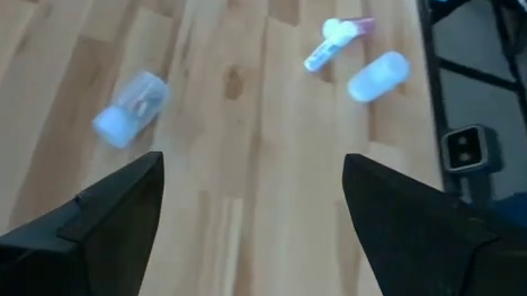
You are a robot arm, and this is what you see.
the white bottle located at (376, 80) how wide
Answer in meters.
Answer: 0.034m
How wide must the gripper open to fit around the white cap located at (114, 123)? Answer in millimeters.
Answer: 32mm
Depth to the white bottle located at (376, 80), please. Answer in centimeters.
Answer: 37.5cm
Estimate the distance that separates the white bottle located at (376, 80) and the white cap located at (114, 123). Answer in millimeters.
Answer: 262mm
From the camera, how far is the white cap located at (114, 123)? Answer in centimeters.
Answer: 28.6cm
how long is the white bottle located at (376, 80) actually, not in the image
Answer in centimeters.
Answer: 6.9cm
